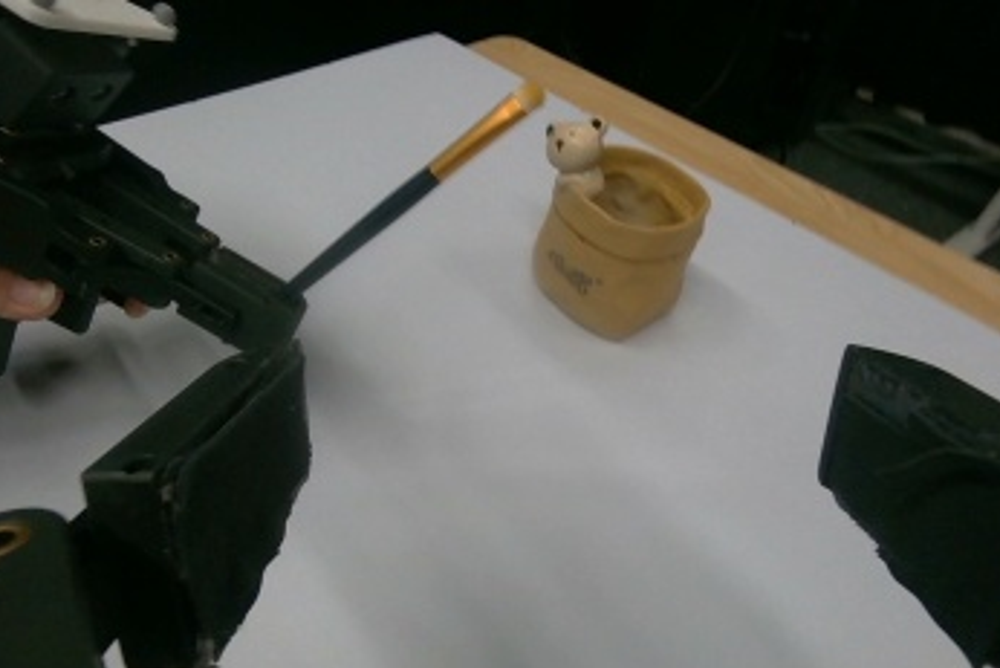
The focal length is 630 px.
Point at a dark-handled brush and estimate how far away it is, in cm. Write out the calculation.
Position in the image: (414, 183)
Opposite edges: (287, 290), (540, 87)
Size in pixels = √((540 − 287)² + (290 − 87)²) = 324 px
Physical size ≈ 11.5 cm
Depth = focal length × physical size ÷ size in pixels = 630 × 11.5 ÷ 324 = 22.4 cm
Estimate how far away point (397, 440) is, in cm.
29.3
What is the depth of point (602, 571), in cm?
25.6
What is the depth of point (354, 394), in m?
0.31
